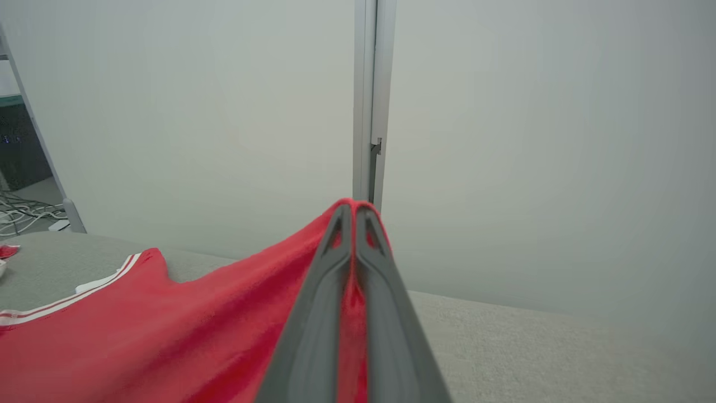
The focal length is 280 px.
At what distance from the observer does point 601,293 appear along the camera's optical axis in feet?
1.804

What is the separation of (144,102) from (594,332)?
3.009ft

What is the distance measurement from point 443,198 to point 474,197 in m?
0.058

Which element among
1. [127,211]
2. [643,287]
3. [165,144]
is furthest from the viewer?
[127,211]

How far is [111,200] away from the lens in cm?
77.8

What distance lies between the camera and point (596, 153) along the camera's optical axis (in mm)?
454

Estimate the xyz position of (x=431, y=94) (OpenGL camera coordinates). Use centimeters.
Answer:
(13.4, 18.3, -47.9)

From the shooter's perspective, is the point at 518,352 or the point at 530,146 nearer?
the point at 518,352

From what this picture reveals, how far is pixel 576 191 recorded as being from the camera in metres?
0.486

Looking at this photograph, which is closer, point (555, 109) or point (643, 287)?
point (555, 109)

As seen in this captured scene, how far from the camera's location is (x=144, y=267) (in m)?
0.376

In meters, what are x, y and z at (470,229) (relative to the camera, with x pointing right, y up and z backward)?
(0.240, -0.066, -0.564)

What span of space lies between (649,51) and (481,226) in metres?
0.377

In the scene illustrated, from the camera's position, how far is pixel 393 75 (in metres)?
0.481

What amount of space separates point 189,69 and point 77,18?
1.008ft

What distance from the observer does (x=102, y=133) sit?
683 millimetres

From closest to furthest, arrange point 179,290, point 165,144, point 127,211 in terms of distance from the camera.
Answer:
point 179,290 < point 165,144 < point 127,211

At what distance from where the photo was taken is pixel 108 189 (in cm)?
76.1

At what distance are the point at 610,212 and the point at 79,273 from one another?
869 mm

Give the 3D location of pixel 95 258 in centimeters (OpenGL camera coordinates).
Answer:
(-39.6, -9.3, -40.2)

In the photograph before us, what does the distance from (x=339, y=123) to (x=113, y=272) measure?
433mm

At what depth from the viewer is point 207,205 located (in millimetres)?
699
